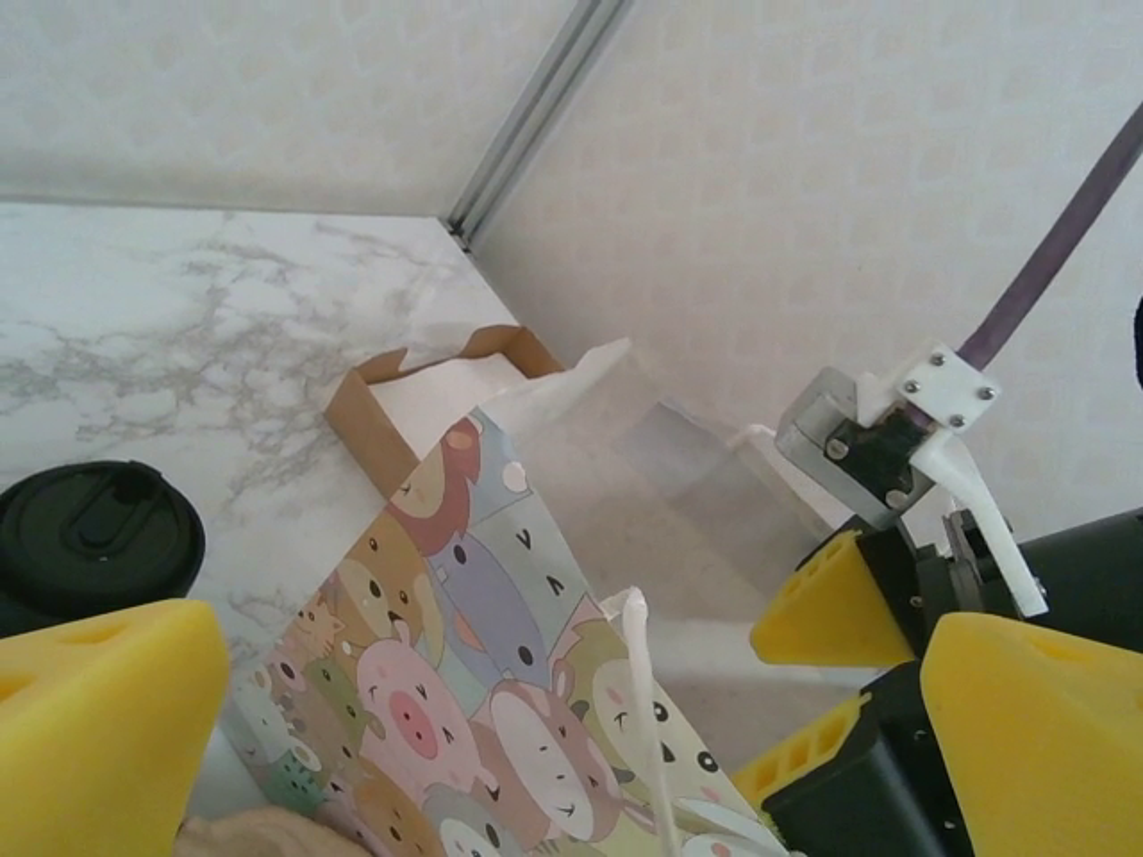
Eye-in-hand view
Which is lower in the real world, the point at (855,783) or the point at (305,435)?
The point at (305,435).
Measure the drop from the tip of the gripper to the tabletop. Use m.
About 0.327 m.
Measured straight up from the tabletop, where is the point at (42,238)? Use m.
About 0.000 m.
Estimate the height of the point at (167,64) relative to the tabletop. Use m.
About 0.111 m.
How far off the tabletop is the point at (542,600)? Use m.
About 0.252 m.
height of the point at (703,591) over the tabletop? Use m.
About 0.210 m.
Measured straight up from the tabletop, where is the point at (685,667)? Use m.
About 0.180 m.
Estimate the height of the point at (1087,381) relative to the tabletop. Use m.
About 0.339 m.
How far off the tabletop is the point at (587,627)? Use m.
About 0.260 m.
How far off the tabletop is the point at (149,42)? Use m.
About 0.124 m.
